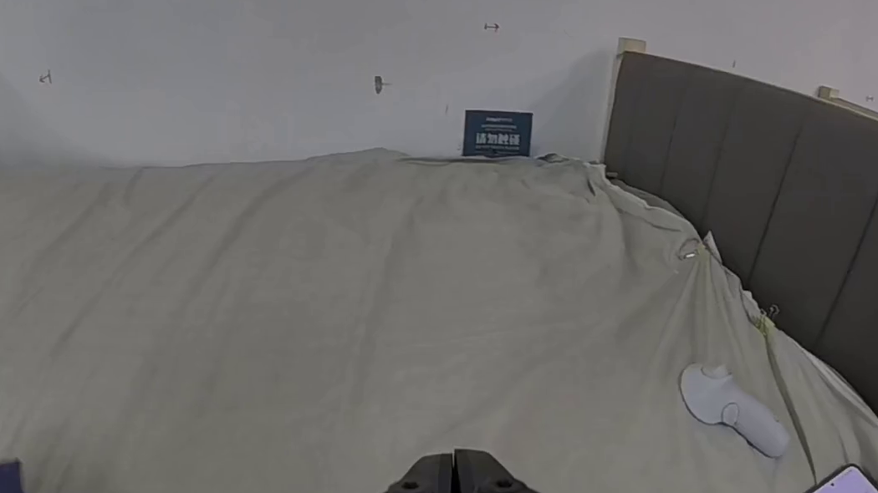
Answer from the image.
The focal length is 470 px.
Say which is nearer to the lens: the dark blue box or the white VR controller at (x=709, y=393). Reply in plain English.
Checking the dark blue box against the white VR controller at (x=709, y=393), the one with less depth is the white VR controller.
